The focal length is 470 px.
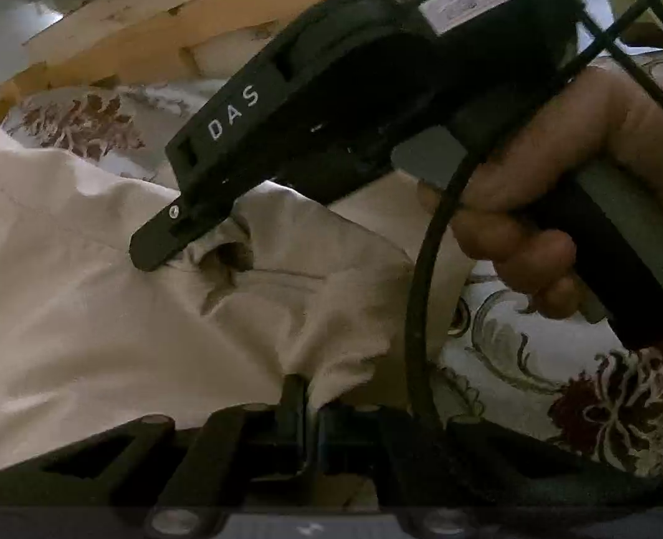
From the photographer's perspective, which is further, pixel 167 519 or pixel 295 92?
pixel 295 92

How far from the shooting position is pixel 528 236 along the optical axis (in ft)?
0.436

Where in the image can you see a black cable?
(434,239)

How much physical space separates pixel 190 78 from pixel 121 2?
0.554 ft

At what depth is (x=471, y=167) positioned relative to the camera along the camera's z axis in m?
0.122

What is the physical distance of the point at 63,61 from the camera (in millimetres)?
599

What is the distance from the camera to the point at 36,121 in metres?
0.505

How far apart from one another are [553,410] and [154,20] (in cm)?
59.2

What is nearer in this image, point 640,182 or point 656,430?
point 640,182

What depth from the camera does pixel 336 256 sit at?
0.486ft

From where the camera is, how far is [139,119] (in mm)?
543

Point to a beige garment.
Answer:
[108,305]

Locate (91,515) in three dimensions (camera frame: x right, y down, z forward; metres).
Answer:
(-0.035, 0.037, 0.055)

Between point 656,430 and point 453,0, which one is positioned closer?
point 453,0

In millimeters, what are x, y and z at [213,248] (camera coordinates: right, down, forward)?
(-39, -7, 152)

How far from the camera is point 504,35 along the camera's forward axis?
101 mm

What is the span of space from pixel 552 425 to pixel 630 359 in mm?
55

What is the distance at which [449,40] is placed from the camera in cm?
9.9

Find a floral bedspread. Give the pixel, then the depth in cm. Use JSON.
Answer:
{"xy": [619, 397], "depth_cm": 18.1}

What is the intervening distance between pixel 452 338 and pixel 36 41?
800 mm
